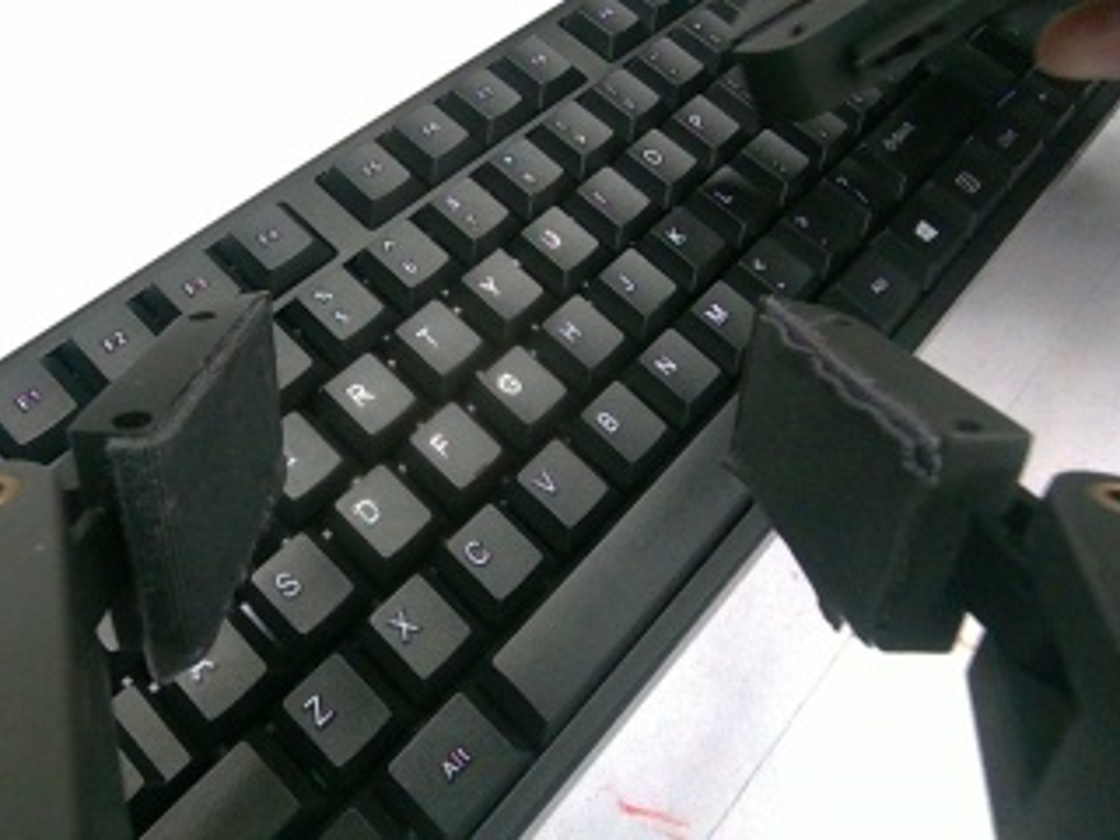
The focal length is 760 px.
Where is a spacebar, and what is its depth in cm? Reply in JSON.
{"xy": [554, 659], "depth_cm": 13.1}
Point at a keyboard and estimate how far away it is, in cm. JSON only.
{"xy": [516, 253], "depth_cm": 17.1}
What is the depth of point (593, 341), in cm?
15.8
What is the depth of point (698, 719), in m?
0.145
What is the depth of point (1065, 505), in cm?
6.5
